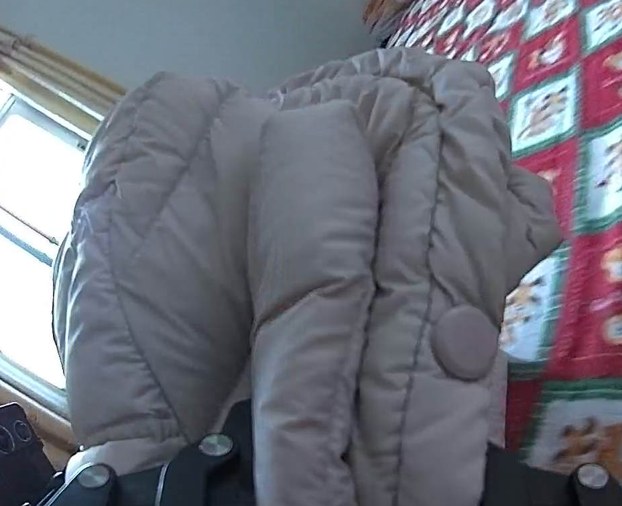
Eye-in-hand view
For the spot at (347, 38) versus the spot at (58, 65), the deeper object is the spot at (347, 38).
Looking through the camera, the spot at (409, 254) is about 7.9 centimetres away.
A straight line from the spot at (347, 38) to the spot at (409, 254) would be 226.4 centimetres long.
